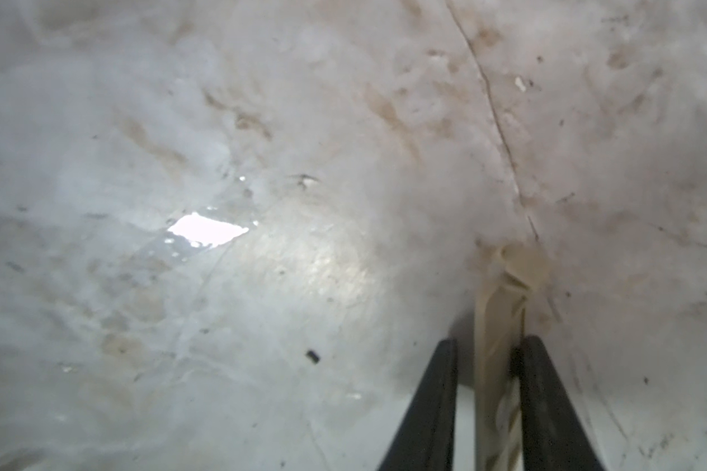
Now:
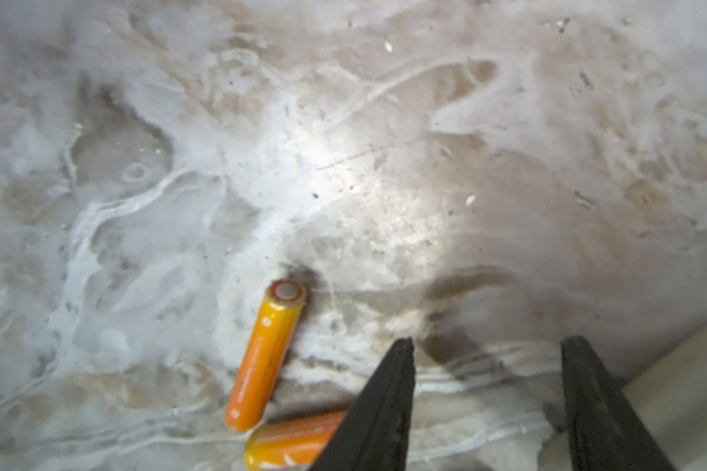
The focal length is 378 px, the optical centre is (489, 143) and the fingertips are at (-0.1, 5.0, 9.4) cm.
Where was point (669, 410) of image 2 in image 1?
out of view
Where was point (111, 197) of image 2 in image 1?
out of view
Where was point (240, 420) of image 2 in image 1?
out of view
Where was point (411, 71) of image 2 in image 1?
out of view
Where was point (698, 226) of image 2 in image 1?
[178, 357]
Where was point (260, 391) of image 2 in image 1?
out of view
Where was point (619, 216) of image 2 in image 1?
[108, 370]
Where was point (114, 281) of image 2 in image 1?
out of view
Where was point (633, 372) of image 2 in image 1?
out of view
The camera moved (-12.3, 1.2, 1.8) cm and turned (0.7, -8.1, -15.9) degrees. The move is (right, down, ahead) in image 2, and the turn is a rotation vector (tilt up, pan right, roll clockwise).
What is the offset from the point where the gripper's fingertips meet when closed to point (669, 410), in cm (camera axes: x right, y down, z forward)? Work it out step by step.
Same point in image 1: out of view, so can't triangulate
Depth by eye: about 9.3 cm
Right of the camera: about 4.5 cm
Down from the camera: about 6.2 cm
From the fingertips = (right, down, depth) - fingertips = (4.5, 6.2, 9.3) - (-0.1, 5.0, 9.4) = (4.6, 1.2, -0.1) cm
Would the fingertips close on that exact spot? maybe
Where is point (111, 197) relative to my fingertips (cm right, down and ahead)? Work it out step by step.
Same point in image 1: out of view, so can't triangulate
Depth by eye: about 11.2 cm
Right of the camera = (x - centre x) * depth / focal length = (111 - 489) * 11.2 / 378 = -11.2 cm
Down from the camera = (y - centre y) * depth / focal length = (197 - 143) * 11.2 / 378 = 1.6 cm
From the fingertips = (right, down, depth) - fingertips = (-11.2, 1.6, 11.2) - (-0.1, 5.0, 9.4) = (-11.1, -3.4, 1.8) cm
Would the fingertips close on that exact spot? no
